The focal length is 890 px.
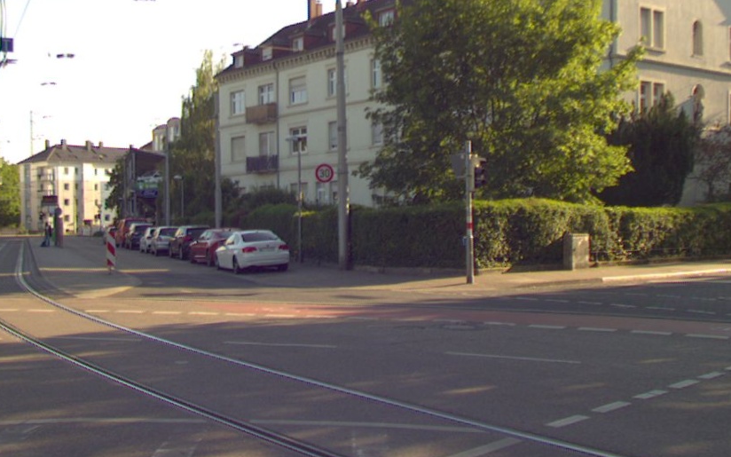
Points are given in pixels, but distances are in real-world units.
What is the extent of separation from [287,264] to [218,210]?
17069 mm

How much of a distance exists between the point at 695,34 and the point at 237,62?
34038 millimetres

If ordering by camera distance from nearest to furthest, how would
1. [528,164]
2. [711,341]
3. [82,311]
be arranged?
[711,341]
[82,311]
[528,164]

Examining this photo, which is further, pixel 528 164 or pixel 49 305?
pixel 528 164

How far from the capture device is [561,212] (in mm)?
26880

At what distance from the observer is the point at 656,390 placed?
8.16m

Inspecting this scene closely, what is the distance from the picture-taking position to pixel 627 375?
29.1ft

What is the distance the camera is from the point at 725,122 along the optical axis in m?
50.4

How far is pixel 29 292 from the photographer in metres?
20.6

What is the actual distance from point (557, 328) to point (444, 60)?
20.7m

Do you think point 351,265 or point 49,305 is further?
point 351,265

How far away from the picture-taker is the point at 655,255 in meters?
30.6

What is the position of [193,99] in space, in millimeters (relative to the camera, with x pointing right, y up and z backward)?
(-14294, 10346, -72259)

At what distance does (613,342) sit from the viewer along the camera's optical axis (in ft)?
37.6

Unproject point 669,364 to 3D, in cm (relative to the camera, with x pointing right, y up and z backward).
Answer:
(315, -139, -974)

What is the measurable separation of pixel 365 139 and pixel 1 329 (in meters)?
45.4

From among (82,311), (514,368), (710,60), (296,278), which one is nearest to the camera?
(514,368)

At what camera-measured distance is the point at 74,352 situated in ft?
33.3

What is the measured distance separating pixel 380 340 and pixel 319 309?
4.74 metres

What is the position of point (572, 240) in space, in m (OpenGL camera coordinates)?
(6.00, -0.37, -26.89)

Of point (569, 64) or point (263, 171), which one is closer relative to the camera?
point (569, 64)

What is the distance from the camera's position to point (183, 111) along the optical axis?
7416 cm

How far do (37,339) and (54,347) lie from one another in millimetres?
776
